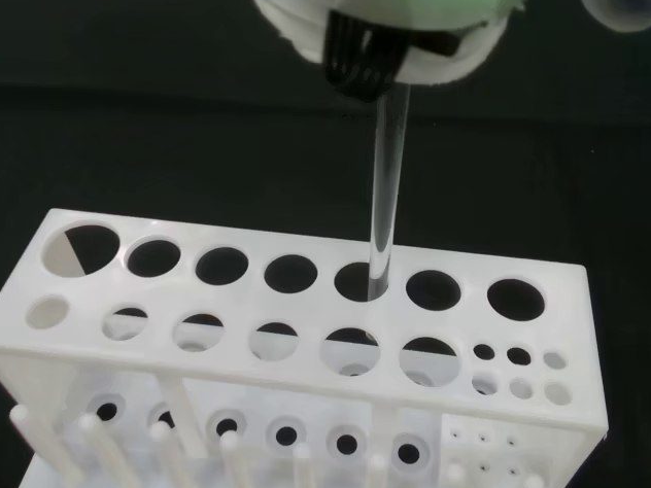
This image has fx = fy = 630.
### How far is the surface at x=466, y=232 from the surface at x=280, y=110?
16.7cm

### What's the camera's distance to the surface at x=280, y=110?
45.7cm

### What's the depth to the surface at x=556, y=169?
41.5cm

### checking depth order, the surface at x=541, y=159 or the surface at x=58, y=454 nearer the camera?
The surface at x=58, y=454

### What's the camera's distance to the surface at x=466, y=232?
37.9cm

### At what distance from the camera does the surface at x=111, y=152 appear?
42.6cm

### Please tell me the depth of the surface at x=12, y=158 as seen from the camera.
42.3cm

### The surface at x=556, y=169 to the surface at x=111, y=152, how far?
29.6cm

